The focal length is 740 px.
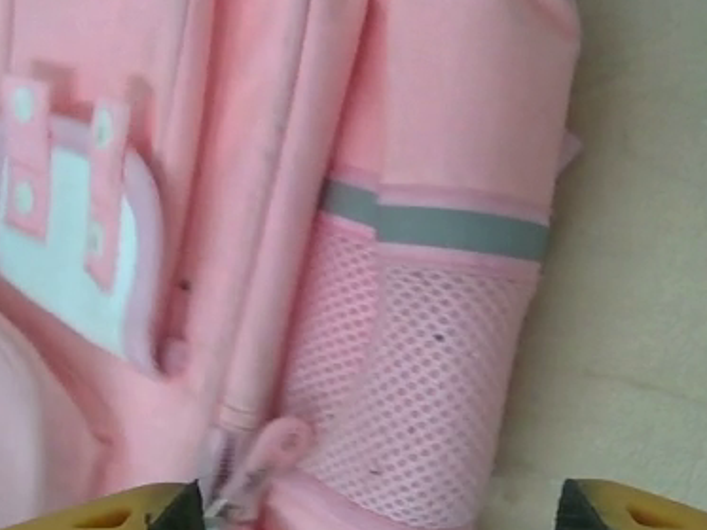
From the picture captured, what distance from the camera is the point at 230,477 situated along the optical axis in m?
0.183

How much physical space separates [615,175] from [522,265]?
5.3 centimetres

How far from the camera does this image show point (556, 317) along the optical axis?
208 millimetres

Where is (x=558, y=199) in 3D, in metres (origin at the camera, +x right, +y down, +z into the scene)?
(0.058, -0.019, 0.209)

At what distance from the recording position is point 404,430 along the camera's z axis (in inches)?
6.47

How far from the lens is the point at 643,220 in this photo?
0.192m

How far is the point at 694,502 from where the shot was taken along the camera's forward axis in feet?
0.595

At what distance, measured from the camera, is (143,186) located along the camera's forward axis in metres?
0.183

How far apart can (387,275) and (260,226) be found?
0.033 m

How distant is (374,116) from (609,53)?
0.074m

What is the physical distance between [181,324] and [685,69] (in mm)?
145

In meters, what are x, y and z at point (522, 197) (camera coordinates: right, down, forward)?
(0.038, -0.015, 0.163)

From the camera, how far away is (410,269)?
16.3 cm

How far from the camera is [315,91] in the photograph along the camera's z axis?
0.169 metres

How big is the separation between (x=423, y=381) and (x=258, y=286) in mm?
45

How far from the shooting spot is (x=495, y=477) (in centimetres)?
21.9

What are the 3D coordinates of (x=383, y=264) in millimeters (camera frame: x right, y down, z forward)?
(7, 0, 167)

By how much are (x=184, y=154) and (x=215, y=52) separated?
0.087 feet
